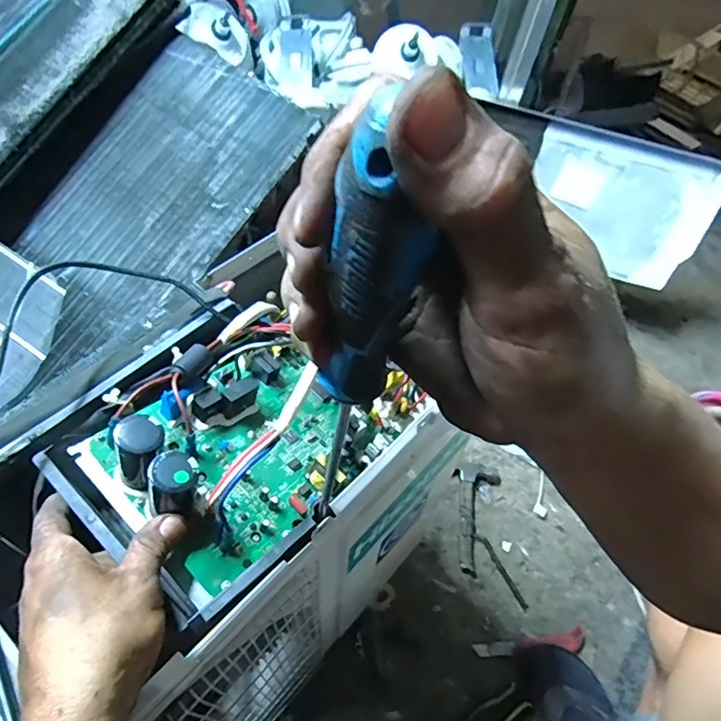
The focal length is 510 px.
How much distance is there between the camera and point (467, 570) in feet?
2.76

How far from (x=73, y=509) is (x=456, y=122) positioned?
316 millimetres

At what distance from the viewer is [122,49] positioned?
2.244 ft

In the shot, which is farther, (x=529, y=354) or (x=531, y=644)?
(x=531, y=644)

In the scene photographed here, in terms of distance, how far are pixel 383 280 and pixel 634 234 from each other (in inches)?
48.69

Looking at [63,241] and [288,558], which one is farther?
[63,241]

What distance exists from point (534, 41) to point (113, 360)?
1.04 m

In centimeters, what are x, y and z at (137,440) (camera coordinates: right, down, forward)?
(-13.7, 5.0, 29.1)

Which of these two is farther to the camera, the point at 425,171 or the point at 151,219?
the point at 151,219

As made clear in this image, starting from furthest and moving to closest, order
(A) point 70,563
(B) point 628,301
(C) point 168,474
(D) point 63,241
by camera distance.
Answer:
(B) point 628,301 > (D) point 63,241 > (C) point 168,474 > (A) point 70,563

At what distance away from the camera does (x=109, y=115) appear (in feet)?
2.31

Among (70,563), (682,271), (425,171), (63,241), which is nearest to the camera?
(425,171)

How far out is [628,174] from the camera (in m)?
1.19

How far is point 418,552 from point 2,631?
2.279 ft

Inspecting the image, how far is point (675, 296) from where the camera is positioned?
1495mm

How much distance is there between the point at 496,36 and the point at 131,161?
1025mm

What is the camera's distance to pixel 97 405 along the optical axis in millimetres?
356

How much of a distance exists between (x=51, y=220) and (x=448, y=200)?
679mm

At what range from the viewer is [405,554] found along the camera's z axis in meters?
0.79

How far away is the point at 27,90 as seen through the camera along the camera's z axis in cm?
61.0

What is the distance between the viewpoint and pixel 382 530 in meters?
0.43

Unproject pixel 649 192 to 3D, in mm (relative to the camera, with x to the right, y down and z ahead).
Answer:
(591, -330, 1195)

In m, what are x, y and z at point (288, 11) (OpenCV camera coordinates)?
(-0.175, -0.763, 1.263)
